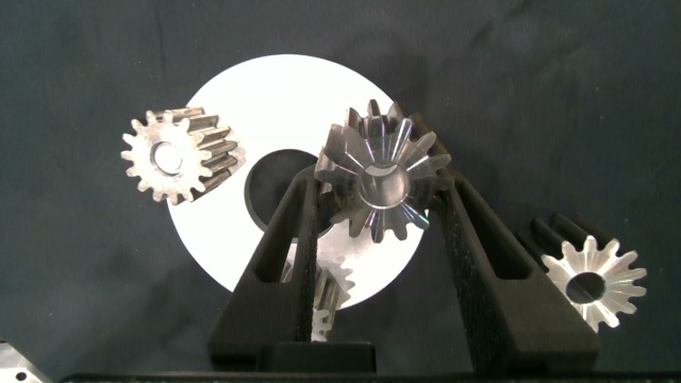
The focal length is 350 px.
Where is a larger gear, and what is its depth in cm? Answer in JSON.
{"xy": [377, 166], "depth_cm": 10.1}
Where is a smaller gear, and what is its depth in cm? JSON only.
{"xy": [183, 161], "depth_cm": 15.0}
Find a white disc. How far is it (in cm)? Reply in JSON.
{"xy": [280, 96], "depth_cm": 16.6}
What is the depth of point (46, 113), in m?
0.190
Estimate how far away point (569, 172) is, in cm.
16.9
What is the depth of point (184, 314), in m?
0.218
